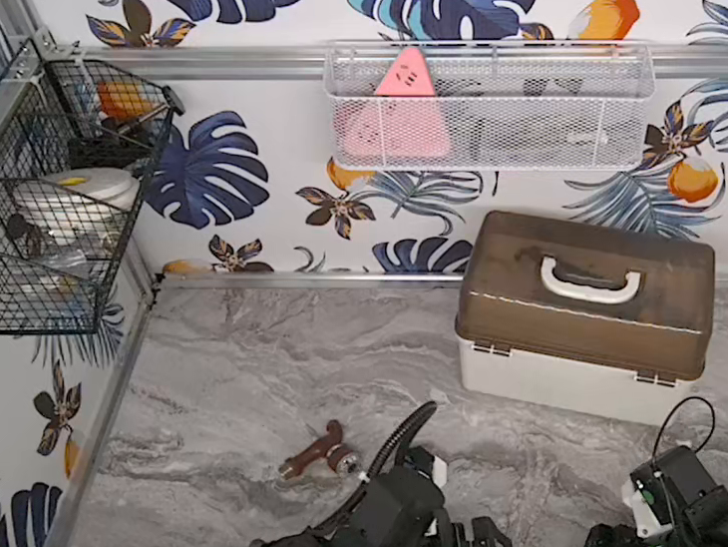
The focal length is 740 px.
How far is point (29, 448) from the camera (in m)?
0.98
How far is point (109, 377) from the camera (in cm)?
116.8
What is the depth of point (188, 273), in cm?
127.7
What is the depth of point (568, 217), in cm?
118.1
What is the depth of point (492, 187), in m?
1.14
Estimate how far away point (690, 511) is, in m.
0.68
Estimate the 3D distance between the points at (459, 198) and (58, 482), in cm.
71.1
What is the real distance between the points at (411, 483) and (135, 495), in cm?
51.9
